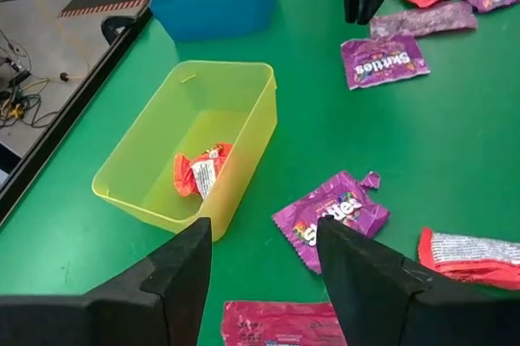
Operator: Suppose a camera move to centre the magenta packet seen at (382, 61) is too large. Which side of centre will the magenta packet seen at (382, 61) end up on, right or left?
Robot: left
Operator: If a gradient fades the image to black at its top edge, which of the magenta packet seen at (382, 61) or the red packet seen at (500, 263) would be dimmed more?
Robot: the magenta packet
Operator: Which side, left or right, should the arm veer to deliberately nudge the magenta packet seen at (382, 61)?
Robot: right
